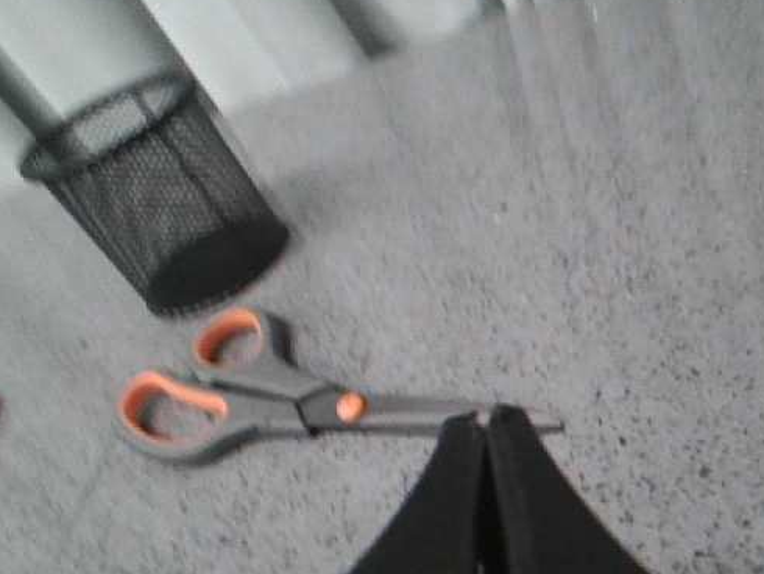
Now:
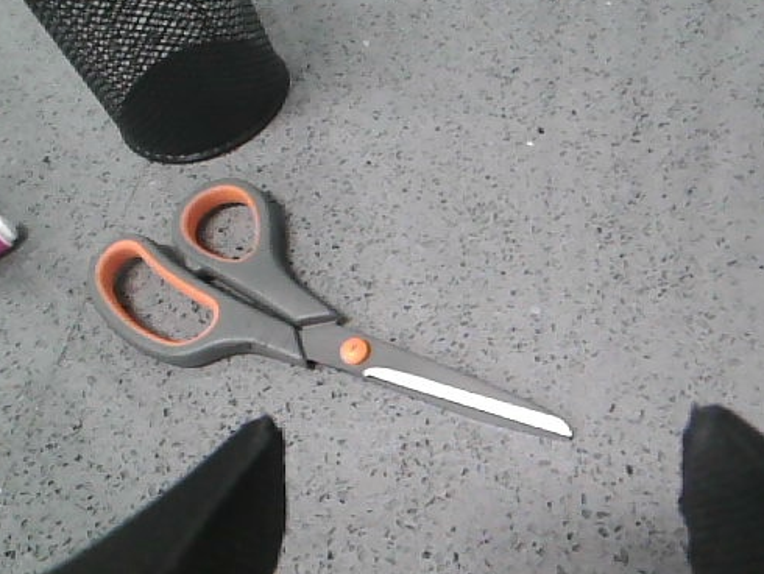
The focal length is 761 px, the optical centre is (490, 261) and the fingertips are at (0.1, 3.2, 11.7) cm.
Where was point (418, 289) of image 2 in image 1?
[408, 349]
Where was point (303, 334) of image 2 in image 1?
[303, 406]
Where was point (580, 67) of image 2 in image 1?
[533, 154]
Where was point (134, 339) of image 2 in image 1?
[152, 450]
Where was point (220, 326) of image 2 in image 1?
[229, 420]
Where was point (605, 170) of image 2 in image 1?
[564, 219]
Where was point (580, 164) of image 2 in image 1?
[542, 220]
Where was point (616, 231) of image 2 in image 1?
[580, 259]
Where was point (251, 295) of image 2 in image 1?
[255, 387]
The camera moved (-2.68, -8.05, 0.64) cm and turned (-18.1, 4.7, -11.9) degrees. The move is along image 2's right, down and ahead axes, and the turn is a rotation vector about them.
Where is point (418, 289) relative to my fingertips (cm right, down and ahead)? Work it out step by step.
In image 1: (408, 349)
Lens distortion: small
Corrected for the turn = (408, 349) rotated by (18.1, -4.7, 11.9) degrees = (351, 81)
Disparity in y = 81 - 289 = -208 px
Pixels from centre = 81 - 261 = -180 px
Depth = (focal length × move down - pixels from centre × move ahead) / disparity = (761 × (-8.05) - (-180) × 0.64) / (-208) = (-6126.05 - (-115.2)) / (-208) = -6010.85 / (-208) = 28.9 cm
Right of the camera = (x - centre x) × depth / focal length = (418 - 490) × 28.9 / 761 = -2.7 cm
Down from the camera = (y - centre y) × depth / focal length = (289 - 261) × 28.9 / 761 = 1.1 cm
From the fingertips = (right, down, depth) - fingertips = (-2.7, 1.1, 28.9) - (0.1, 3.2, 11.7) = (-2.8, -2.1, 17.2) cm
Between the fingers? no
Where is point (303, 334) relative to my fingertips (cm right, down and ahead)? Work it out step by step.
In image 1: (303, 406)
Lens distortion: small
Corrected for the turn = (303, 406) rotated by (18.1, -4.7, 11.9) degrees = (234, 116)
Disparity in y = 116 - 334 = -218 px
Pixels from centre = 116 - 261 = -145 px
Depth = (focal length × move down - pixels from centre × move ahead) / disparity = (761 × (-8.05) - (-145) × 0.64) / (-218) = (-6126.05 - (-92.8)) / (-218) = -6033.25 / (-218) = 27.7 cm
Right of the camera = (x - centre x) × depth / focal length = (303 - 490) × 27.7 / 761 = -6.8 cm
Down from the camera = (y - centre y) × depth / focal length = (334 - 261) × 27.7 / 761 = 2.7 cm
From the fingertips = (right, down, depth) - fingertips = (-6.8, 2.7, 27.7) - (0.1, 3.2, 11.7) = (-6.9, -0.5, 16.0) cm
Between the fingers? no
